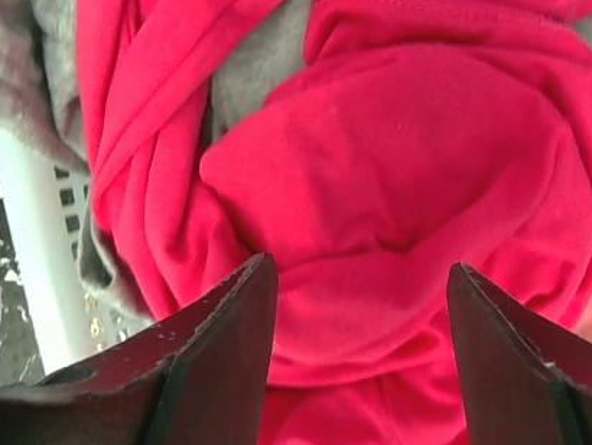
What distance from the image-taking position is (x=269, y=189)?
6.95 inches

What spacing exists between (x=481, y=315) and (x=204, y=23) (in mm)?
124

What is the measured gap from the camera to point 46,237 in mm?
216

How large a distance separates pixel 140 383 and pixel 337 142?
11.0cm

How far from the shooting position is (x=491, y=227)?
16.5cm

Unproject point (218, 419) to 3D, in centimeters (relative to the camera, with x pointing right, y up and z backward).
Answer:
(-1.2, -3.2, -9.4)

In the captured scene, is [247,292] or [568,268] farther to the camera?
[568,268]

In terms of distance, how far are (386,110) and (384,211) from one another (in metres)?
0.03

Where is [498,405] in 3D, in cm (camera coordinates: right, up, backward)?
(3.2, -2.9, -8.6)

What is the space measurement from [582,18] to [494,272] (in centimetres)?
10.5

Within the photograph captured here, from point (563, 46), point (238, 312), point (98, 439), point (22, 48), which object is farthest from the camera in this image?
point (22, 48)

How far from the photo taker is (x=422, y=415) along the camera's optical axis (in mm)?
200

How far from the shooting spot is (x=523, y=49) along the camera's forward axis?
0.17m

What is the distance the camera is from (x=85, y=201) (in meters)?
0.22

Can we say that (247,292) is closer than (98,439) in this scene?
No

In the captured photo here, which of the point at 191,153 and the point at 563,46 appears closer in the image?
the point at 563,46

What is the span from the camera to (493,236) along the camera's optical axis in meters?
0.17

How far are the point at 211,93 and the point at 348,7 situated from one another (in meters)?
0.06

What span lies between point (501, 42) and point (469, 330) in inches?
3.92

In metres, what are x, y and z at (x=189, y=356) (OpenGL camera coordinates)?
(-0.015, -0.020, -0.087)

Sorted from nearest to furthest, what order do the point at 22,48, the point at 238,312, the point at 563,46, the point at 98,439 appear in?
1. the point at 98,439
2. the point at 238,312
3. the point at 563,46
4. the point at 22,48

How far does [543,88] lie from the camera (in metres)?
0.16

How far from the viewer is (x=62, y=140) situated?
8.53 inches
